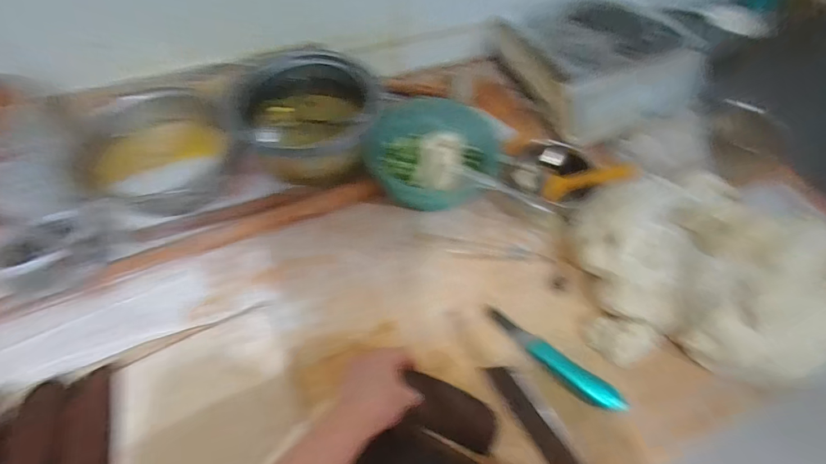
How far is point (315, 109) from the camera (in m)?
0.617
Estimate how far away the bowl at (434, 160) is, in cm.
65.8
